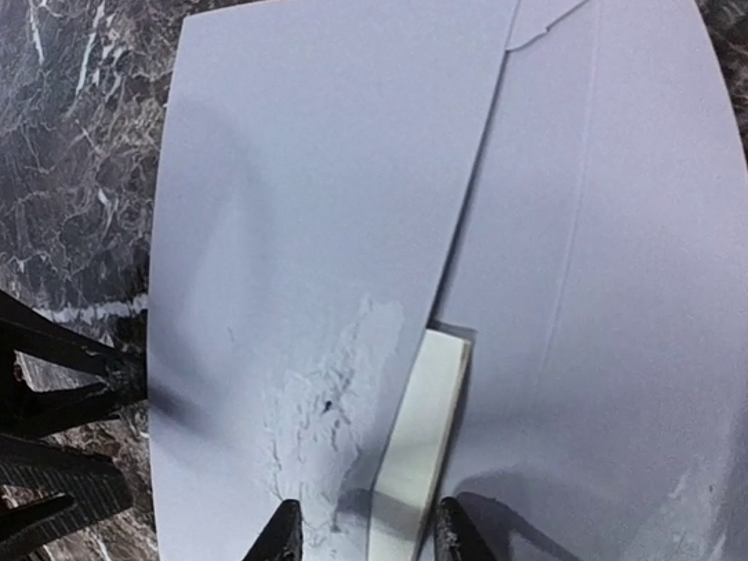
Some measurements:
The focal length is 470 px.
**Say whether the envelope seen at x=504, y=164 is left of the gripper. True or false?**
False.

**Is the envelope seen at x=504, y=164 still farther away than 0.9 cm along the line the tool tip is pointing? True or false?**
True.

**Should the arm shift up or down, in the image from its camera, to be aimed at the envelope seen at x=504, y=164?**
Up.

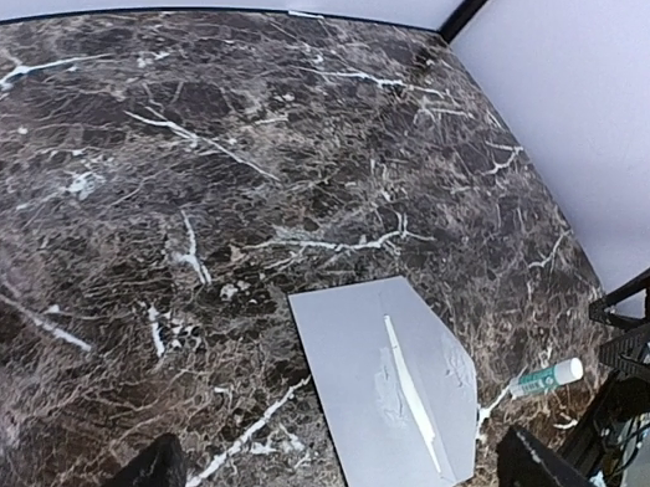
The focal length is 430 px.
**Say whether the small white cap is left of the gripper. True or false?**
False.

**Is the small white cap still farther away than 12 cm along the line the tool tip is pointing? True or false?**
True.

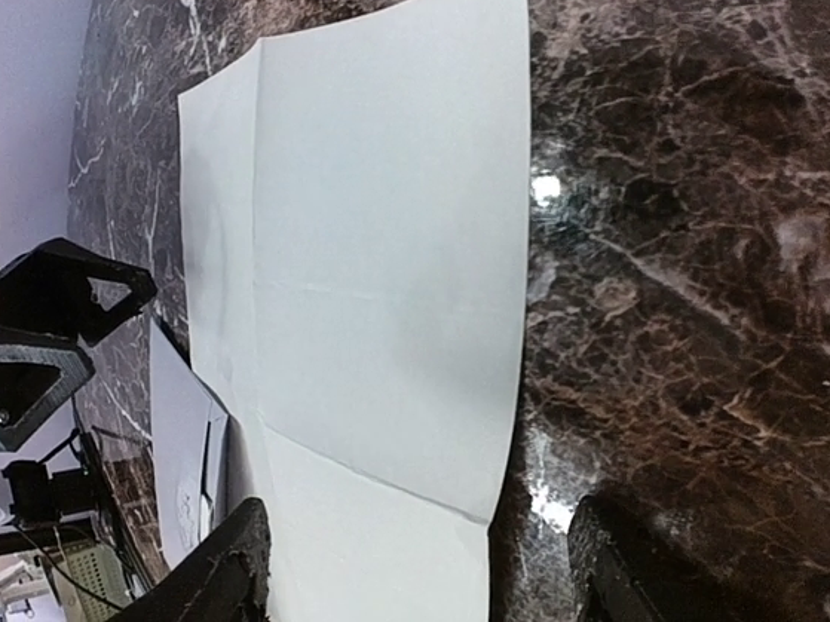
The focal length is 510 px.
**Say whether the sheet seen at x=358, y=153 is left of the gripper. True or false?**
True.

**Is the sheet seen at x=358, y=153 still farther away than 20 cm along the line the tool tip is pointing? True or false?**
False.

